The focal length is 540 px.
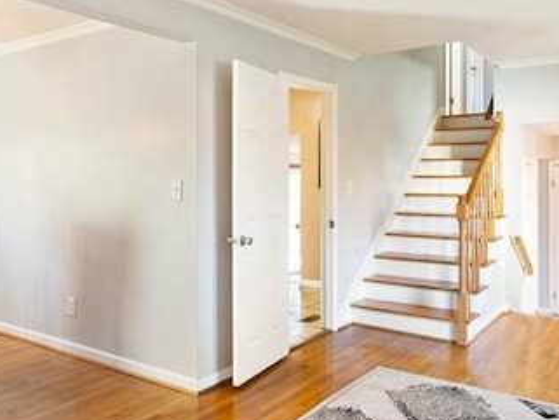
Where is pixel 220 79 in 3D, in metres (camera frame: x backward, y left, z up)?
(-3.42, 0.38, 0.85)

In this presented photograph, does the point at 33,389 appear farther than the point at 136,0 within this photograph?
Yes

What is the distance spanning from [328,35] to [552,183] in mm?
4372

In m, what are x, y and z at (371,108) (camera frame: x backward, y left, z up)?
(-5.14, -0.90, 0.99)

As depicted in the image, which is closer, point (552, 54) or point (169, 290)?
point (169, 290)

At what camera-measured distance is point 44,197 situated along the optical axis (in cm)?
435

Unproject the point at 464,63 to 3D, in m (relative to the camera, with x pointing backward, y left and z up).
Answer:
(-7.12, -2.53, 2.00)

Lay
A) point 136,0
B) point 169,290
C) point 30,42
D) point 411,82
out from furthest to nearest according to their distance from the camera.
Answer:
point 411,82 → point 30,42 → point 169,290 → point 136,0

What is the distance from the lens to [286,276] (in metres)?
3.94

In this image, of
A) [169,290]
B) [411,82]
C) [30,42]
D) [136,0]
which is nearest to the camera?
[136,0]

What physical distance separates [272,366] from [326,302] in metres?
1.03

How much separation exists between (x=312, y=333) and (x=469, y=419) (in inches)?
71.3

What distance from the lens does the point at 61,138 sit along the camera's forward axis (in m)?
4.17

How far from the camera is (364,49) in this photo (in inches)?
177

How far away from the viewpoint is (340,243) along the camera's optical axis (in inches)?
188

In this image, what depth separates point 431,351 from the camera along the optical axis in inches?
166

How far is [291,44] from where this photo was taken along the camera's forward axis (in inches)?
158

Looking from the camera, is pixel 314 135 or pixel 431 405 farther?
pixel 314 135

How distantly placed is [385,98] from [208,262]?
2857 mm

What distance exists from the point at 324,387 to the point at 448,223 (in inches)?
95.4

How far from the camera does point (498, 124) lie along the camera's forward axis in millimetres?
5011

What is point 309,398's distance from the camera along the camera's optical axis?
3383 millimetres

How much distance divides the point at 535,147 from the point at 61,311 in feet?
16.9
